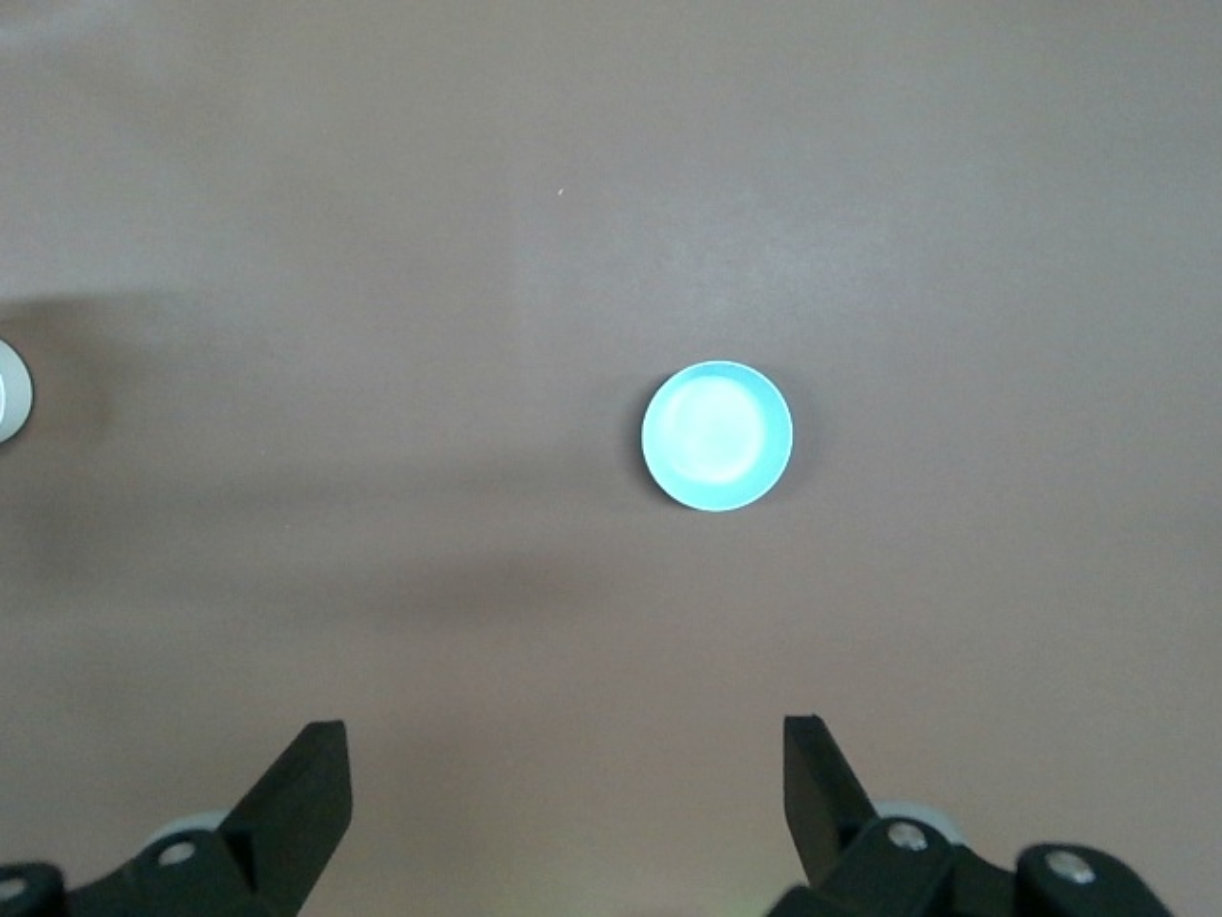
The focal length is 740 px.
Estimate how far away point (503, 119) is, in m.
0.596
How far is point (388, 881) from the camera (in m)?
0.692
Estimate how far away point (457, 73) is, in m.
0.591
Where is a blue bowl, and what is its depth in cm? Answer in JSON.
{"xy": [718, 425], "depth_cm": 62.4}
